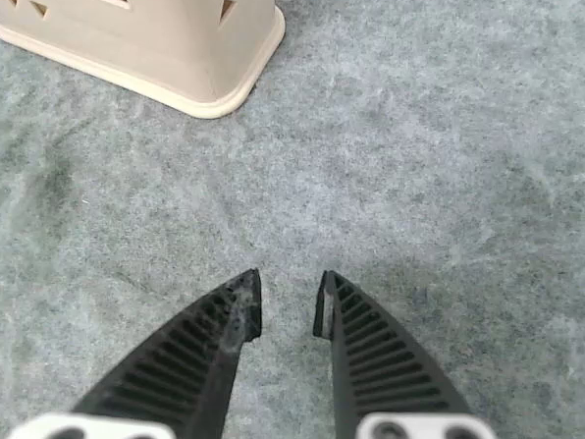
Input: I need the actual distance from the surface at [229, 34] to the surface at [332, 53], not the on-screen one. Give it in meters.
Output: ~0.056m.
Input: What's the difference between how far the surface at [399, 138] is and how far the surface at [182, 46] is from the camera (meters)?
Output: ~0.026m.
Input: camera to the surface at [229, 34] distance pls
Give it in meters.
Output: ~0.175m.
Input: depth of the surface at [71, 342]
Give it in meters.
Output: ~0.164m.
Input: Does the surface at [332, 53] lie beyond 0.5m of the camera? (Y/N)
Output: N.
